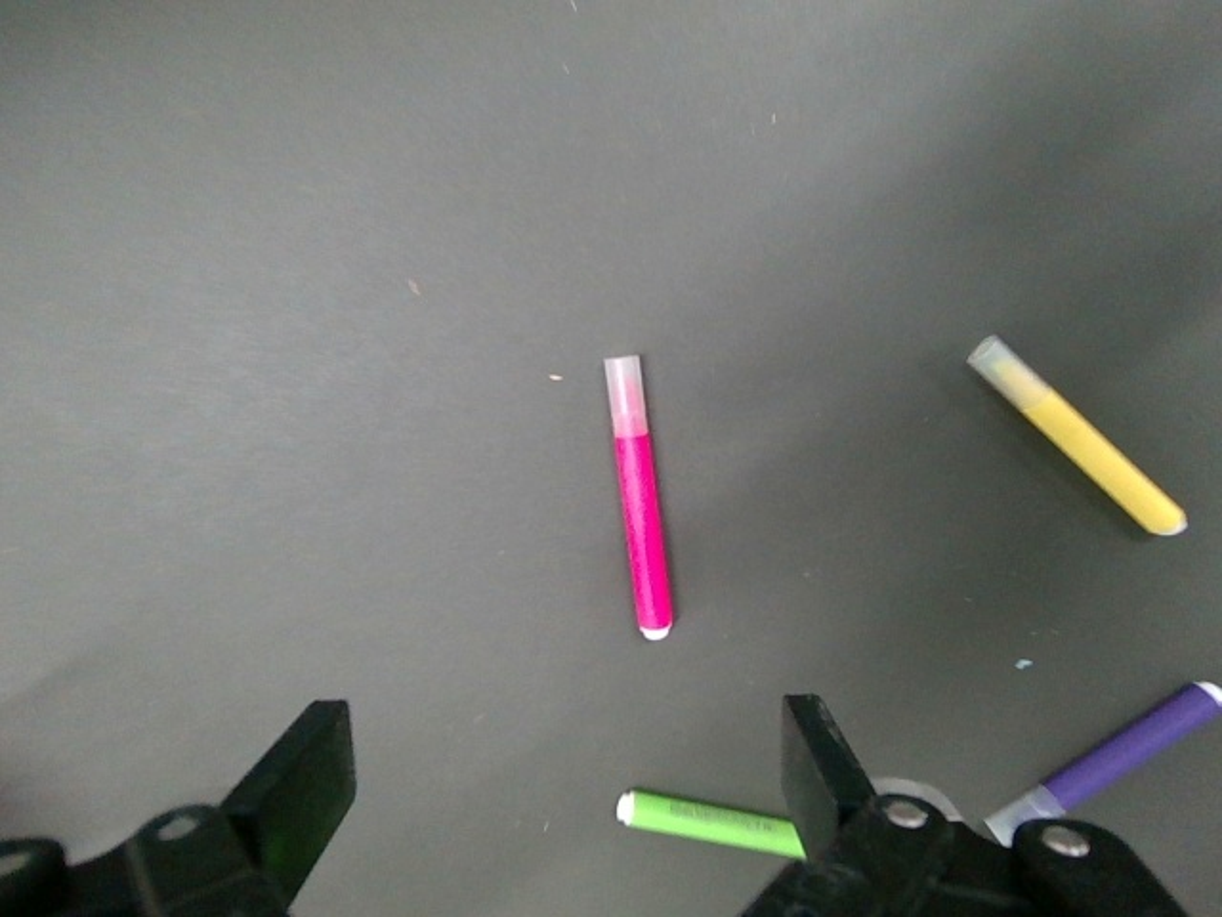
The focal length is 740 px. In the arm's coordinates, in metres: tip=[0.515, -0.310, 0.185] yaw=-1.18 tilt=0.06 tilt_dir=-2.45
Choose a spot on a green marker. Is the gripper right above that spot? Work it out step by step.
Green marker: at (718, 824)
Where the gripper would land: (588, 540)
Offset right in the image ≈ 0.062 m
Offset up in the image ≈ -0.147 m
Image right, in the arm's axes = (cos(yaw), sin(yaw)) = (cos(-1.18), sin(-1.18)) = (0.381, -0.925)
Image up, in the arm's axes = (-sin(yaw), cos(yaw)) = (0.925, 0.381)
Move = offset right × image right + offset up × image up = 0.062 × (0.381, -0.925) + (-0.147) × (0.925, 0.381) = (-0.112, -0.113) m
New position = tip + move = (0.515, -0.310) + (-0.112, -0.113) = (0.403, -0.423) m
Length of the move = √((-0.112)² + (-0.113)²) = 0.159 m
Lined up (within 0.02 m)? 0.159 ≥ 0.02, so no
